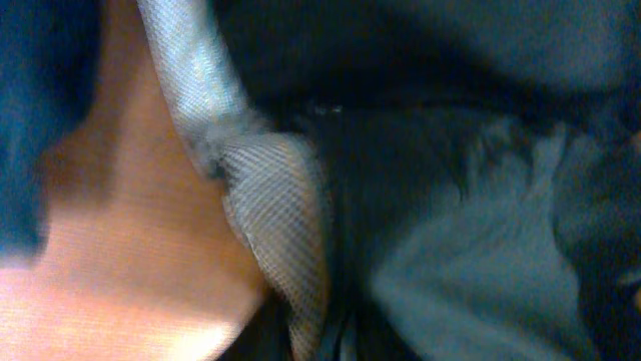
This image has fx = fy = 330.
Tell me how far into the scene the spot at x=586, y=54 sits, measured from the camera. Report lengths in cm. approximately 21.6 cm
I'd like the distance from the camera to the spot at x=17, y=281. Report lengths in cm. approximately 14.9 cm
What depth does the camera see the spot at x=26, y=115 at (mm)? approximately 116 mm
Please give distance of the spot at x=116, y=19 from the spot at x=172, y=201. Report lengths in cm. approximately 8.6 cm
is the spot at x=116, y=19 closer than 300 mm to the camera yes
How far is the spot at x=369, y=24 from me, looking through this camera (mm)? approximately 172 mm
